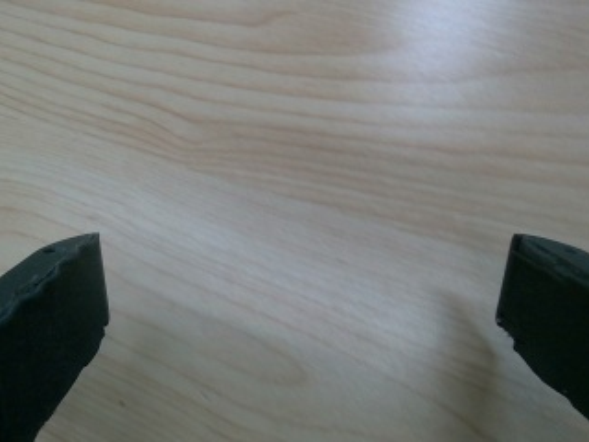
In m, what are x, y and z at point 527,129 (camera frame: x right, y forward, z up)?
(0.077, 0.137, 0.030)

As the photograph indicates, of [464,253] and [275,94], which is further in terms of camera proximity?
[275,94]

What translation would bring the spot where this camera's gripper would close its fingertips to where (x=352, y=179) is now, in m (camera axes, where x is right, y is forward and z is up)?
(0.017, 0.014, 0.019)

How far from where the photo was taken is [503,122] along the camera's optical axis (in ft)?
0.454

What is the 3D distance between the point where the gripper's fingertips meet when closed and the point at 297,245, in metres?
0.003

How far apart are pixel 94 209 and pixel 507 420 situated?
124mm

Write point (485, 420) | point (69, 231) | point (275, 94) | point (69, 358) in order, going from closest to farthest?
point (69, 358)
point (485, 420)
point (69, 231)
point (275, 94)

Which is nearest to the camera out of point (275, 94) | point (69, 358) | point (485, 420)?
point (69, 358)

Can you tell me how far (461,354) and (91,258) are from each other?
0.089m

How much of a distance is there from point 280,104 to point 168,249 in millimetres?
64

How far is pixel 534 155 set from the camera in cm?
13.2

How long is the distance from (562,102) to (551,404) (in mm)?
101

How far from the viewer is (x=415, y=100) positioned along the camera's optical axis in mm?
143

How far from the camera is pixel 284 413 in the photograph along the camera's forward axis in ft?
0.312

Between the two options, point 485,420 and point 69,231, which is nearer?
point 485,420

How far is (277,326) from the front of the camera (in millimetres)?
105

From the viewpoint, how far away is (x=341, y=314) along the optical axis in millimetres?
107

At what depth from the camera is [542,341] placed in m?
0.077

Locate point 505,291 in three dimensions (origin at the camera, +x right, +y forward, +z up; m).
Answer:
(0.043, 0.085, -0.015)

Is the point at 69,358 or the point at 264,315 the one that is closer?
the point at 69,358

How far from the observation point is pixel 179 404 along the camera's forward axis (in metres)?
0.095

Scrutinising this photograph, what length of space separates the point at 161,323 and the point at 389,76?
115mm

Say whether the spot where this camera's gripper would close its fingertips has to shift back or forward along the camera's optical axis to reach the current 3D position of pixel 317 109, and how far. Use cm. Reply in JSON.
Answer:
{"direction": "forward", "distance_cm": 2.7}

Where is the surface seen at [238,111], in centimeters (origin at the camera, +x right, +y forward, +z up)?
(-2.0, 13.9, 3.8)

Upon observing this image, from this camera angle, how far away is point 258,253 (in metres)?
0.114

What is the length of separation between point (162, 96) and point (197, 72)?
0.054ft

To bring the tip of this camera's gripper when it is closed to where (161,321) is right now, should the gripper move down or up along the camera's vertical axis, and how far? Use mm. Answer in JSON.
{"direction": "down", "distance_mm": 20}
